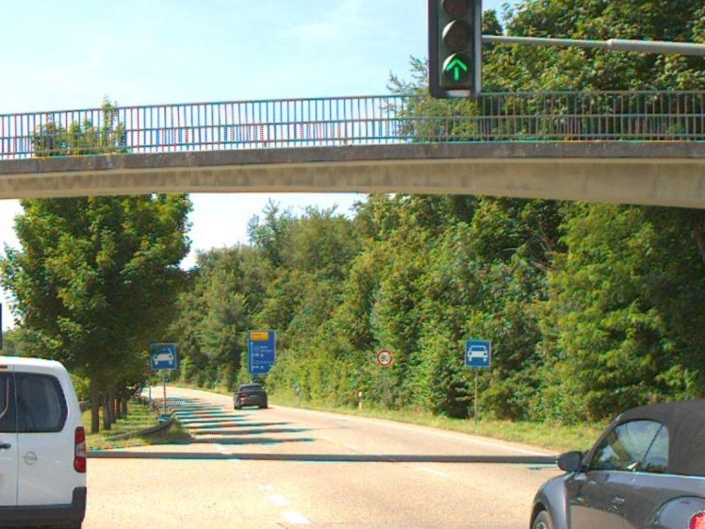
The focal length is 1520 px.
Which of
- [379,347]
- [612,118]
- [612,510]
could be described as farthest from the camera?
[379,347]

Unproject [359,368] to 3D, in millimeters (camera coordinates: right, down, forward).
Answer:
(381, 5183, 80362)

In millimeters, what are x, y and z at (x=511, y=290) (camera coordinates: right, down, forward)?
(5432, 888, 53574)

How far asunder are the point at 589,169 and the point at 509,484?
9093 millimetres

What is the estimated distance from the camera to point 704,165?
3172cm

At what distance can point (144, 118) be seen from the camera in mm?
32803

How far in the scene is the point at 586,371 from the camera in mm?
43902

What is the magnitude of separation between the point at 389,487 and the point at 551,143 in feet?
53.9

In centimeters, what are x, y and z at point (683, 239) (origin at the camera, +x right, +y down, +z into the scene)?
(835, -58, 3996)

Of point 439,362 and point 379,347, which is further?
point 379,347

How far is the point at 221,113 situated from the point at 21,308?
14.7 meters

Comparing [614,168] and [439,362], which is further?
[439,362]

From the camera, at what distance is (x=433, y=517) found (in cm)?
1897

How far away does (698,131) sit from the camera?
36.1m

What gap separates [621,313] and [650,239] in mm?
2169

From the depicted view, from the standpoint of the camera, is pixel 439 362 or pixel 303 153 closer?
pixel 303 153

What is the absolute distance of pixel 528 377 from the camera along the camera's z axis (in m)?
52.5

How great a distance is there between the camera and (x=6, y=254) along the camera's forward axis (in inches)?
1695

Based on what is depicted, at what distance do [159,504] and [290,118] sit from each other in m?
13.7

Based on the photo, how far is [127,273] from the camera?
43.5 meters

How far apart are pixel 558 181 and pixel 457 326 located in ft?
89.2

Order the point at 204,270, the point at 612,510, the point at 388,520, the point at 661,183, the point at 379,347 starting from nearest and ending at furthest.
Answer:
the point at 612,510 < the point at 388,520 < the point at 661,183 < the point at 204,270 < the point at 379,347

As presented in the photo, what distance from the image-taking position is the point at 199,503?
2057 cm
